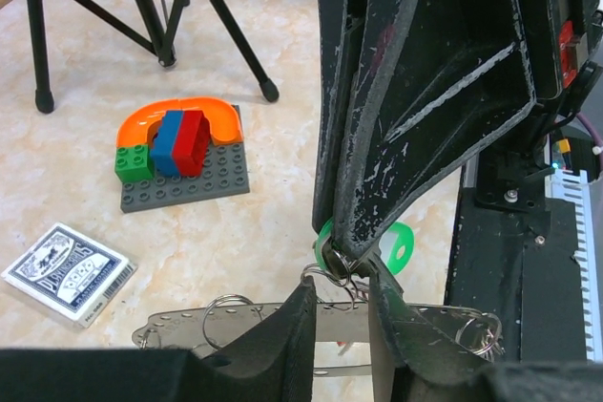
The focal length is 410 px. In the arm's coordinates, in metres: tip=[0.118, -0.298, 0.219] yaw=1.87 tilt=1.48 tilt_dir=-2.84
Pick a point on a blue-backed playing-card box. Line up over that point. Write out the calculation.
Blue-backed playing-card box: at (69, 272)
Spot straight below the gripper: (344, 282)
Error right in the image ≈ -0.242 m
Error up in the image ≈ 0.103 m
Image right, in the arm's axes = (cos(yaw), sin(yaw)) = (cos(1.87), sin(1.87)) = (-0.295, 0.956)
Image up, in the arm's axes = (-sin(yaw), cos(yaw)) = (-0.956, -0.295)
Move = error right × image right + error up × image up = -0.242 × (-0.295, 0.956) + 0.103 × (-0.956, -0.295) = (-0.027, -0.262) m
New position = tip + move = (0.118, -0.298) + (-0.027, -0.262) = (0.091, -0.560) m
Length of the move = √((-0.027)² + (-0.262)²) = 0.263 m
Already lined up (within 0.02 m)? 0.263 ≥ 0.02, so no
